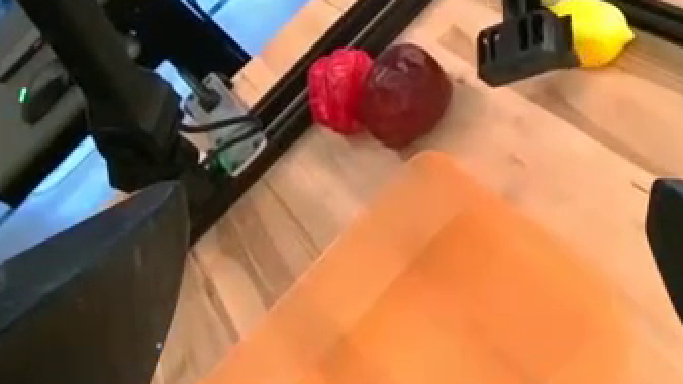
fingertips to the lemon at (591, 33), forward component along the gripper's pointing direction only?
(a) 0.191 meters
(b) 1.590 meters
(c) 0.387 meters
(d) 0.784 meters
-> (c)
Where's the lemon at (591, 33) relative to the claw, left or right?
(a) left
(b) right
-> (b)
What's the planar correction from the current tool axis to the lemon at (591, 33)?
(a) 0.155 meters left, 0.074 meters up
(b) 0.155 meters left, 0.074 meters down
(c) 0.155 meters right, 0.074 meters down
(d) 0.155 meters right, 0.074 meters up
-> (c)
